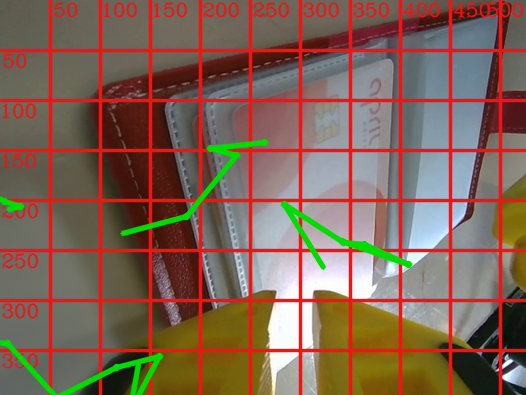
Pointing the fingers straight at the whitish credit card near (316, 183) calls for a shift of 0.01m right and 0.03m up.
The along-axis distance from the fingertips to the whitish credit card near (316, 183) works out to 0.02m.
